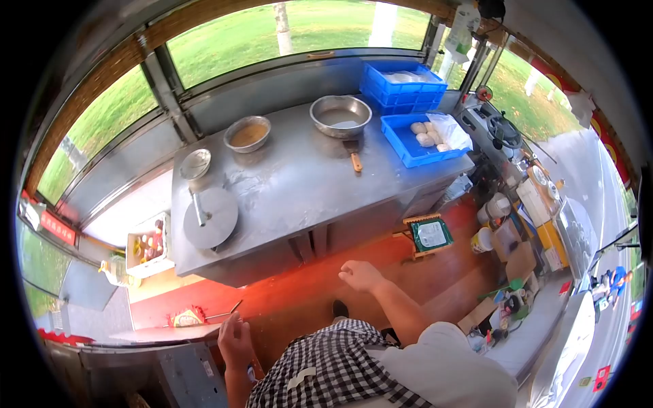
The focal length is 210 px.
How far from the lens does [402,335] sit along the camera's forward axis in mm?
396

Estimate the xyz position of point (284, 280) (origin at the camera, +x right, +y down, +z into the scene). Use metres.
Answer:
(-0.361, 0.459, 1.413)

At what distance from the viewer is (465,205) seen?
1.863 metres

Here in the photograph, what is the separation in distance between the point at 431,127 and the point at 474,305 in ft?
4.851

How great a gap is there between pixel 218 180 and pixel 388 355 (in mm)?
881

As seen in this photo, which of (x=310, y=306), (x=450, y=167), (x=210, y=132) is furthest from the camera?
(x=310, y=306)

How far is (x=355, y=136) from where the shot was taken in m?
0.910

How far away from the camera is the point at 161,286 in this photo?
1.394 meters

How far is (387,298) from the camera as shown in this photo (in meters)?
0.440

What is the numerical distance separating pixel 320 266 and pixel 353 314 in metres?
0.419

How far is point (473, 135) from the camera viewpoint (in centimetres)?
166.8

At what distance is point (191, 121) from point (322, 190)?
2.535ft

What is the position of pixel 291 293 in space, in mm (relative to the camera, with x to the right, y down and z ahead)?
(-307, 542, 1380)

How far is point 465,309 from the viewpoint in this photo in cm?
135.7

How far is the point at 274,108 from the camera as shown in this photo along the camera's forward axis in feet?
3.536

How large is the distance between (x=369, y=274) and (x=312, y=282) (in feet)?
3.163

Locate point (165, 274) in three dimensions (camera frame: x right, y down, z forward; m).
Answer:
(-1.504, 0.513, 1.347)

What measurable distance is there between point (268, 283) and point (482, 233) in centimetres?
178.5

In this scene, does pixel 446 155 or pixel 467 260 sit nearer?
pixel 446 155

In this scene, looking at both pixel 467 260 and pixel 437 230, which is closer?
pixel 437 230

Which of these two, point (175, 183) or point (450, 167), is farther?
point (450, 167)

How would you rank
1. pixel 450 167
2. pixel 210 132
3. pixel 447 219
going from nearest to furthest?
pixel 210 132, pixel 450 167, pixel 447 219

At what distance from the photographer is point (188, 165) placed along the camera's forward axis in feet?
2.557
